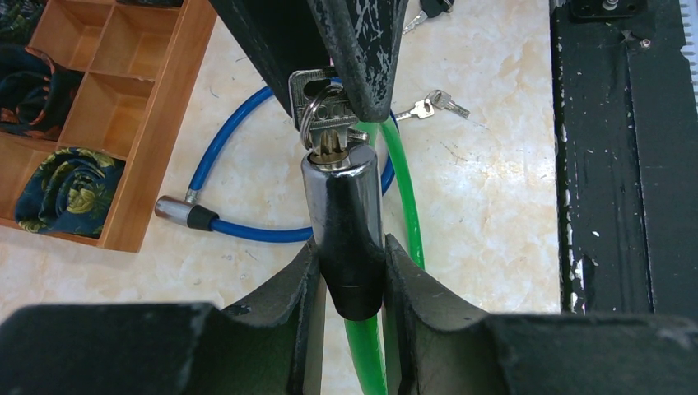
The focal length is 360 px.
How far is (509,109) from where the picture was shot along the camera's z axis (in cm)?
35.5

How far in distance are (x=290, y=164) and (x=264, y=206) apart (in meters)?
0.051

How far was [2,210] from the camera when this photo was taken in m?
0.382

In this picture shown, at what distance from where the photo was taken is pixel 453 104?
0.361 metres

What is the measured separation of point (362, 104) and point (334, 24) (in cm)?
2.0

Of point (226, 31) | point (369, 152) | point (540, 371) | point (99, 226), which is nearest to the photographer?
point (540, 371)

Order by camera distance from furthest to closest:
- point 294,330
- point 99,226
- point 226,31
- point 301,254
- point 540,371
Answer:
1. point 226,31
2. point 99,226
3. point 301,254
4. point 294,330
5. point 540,371

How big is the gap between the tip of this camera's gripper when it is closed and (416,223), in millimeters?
175

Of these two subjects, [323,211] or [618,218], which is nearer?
[323,211]

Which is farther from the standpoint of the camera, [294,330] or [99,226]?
[99,226]

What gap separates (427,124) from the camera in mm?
361

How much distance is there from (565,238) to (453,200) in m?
0.103

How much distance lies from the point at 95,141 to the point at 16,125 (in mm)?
63

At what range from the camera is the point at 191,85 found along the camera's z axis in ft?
1.320

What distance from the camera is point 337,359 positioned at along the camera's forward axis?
0.319 m

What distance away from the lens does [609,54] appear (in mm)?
351

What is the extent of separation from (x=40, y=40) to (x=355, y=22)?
19.75 inches

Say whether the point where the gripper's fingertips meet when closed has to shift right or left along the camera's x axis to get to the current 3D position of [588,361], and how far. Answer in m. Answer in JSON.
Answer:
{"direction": "right", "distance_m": 0.021}

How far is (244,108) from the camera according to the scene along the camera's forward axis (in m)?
0.381

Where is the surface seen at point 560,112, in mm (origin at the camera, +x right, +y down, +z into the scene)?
(203, -84, 348)

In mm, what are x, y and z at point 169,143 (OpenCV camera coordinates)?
(-201, -58, 384)

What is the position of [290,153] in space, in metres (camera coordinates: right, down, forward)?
(-0.068, -0.046, 0.372)

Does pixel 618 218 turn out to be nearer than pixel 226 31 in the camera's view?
Yes

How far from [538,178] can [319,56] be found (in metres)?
0.301

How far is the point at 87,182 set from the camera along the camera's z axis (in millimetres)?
348

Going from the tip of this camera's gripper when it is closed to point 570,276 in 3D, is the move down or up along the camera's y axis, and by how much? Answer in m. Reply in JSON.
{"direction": "down", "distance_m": 0.050}

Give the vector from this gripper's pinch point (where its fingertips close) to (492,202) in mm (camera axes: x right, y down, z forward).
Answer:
(130, -14, 186)
